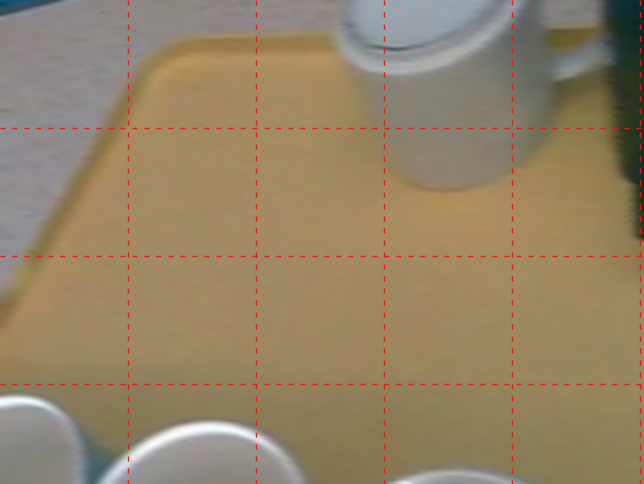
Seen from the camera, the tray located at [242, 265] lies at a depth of 47 centimeters.
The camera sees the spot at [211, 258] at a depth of 48 centimeters.
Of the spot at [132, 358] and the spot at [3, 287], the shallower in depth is the spot at [132, 358].
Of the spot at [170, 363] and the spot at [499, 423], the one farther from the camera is the spot at [170, 363].
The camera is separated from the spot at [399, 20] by 41 centimeters.
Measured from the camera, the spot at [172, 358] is 45 centimeters away.
